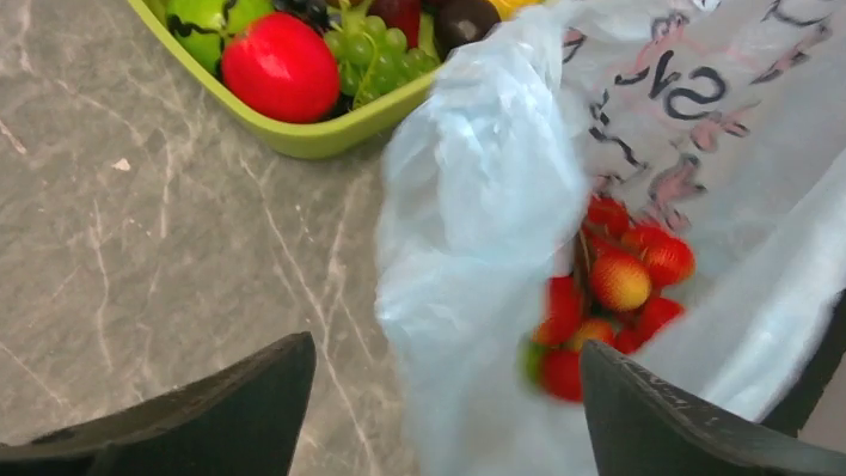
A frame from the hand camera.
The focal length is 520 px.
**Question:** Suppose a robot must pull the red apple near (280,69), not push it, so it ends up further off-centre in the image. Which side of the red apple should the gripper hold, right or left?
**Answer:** left

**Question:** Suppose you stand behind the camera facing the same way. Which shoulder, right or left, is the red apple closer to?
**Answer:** left

